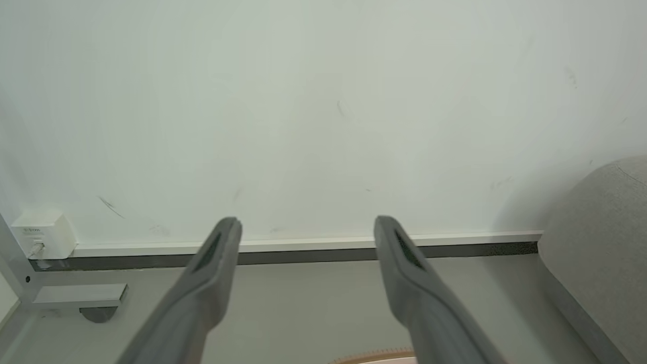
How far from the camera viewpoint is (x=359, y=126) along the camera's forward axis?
63.2 centimetres

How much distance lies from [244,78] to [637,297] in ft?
2.281

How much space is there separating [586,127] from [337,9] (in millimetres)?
560

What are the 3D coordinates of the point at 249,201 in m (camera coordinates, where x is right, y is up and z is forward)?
(-0.158, -0.041, 0.685)

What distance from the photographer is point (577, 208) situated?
23.73 inches

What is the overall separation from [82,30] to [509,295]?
3.160 feet

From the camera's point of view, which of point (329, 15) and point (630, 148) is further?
point (630, 148)

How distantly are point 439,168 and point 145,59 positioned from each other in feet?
1.933

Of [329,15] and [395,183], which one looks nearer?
[329,15]

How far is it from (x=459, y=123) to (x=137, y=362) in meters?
0.683

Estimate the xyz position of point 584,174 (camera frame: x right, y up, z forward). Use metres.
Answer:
(0.581, 0.015, 0.755)

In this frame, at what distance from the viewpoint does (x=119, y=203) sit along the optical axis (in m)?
0.649

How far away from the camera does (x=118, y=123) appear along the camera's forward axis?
0.569 meters

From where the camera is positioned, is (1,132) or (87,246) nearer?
(1,132)

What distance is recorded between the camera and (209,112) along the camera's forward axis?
1.907 feet

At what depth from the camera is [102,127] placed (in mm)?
569

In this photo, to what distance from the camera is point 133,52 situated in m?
0.517

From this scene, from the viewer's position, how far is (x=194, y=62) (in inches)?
21.13

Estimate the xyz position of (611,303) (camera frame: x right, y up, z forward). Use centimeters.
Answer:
(45.8, -19.3, 52.3)

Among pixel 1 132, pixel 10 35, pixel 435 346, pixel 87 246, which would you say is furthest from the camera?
pixel 87 246

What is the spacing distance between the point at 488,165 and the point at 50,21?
0.836 meters

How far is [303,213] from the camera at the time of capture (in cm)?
71.9

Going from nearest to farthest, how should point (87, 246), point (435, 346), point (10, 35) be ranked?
point (435, 346) < point (10, 35) < point (87, 246)
